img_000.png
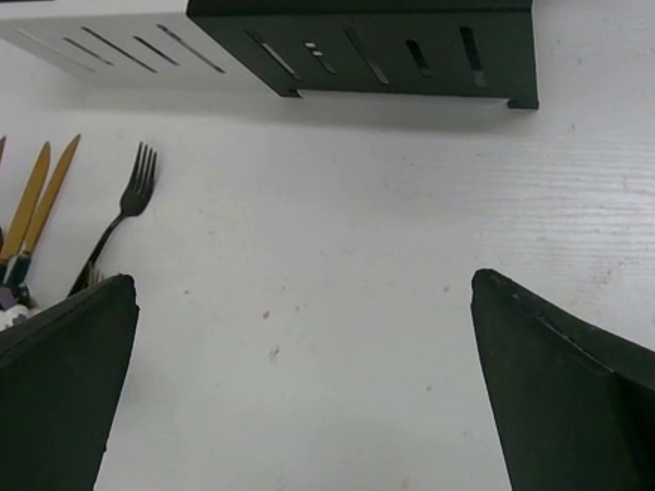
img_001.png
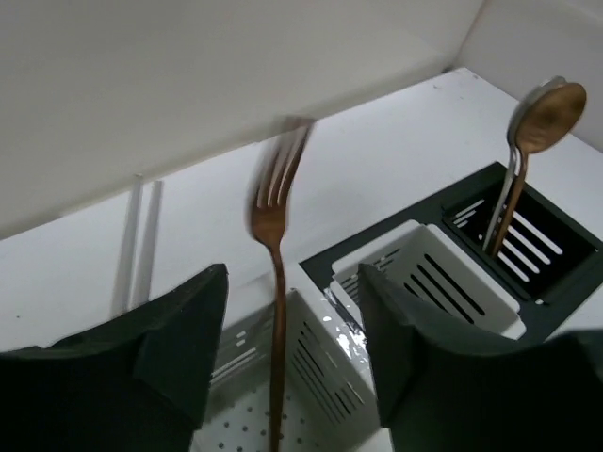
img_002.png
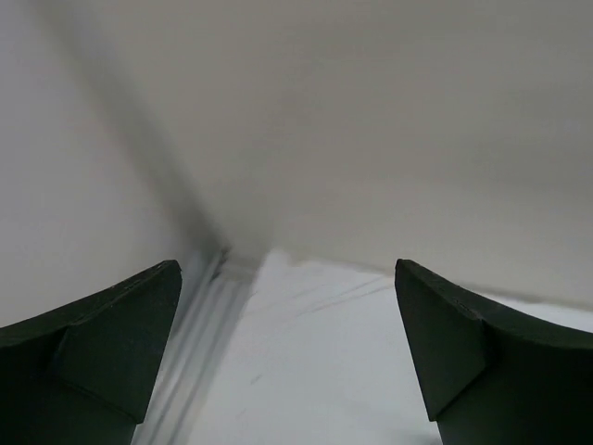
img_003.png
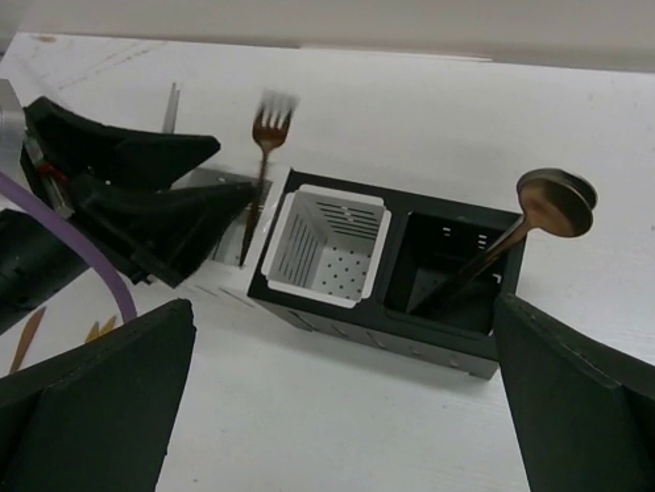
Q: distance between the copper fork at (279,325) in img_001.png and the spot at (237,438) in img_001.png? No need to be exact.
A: 0.11 m.
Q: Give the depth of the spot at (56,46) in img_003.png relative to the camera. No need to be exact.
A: 0.73 m.
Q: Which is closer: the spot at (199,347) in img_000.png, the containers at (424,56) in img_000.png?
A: The containers at (424,56) in img_000.png.
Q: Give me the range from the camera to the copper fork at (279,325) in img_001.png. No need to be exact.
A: 0.19 m.
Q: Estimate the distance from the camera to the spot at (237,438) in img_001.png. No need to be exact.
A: 0.24 m.
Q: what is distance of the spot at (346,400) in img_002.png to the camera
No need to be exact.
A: 0.49 m.
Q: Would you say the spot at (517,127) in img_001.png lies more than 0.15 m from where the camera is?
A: Yes.
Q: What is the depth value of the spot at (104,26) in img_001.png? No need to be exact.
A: 0.26 m.
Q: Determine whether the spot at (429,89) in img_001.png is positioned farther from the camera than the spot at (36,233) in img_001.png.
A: Yes.
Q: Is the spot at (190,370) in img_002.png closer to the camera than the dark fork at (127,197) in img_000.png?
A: No.
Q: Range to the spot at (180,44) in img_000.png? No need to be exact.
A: 0.38 m.
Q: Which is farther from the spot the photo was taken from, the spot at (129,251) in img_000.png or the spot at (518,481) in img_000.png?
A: The spot at (129,251) in img_000.png.
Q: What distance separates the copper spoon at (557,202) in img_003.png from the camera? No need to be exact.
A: 0.31 m.
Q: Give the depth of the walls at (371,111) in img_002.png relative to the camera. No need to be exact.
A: 0.35 m.
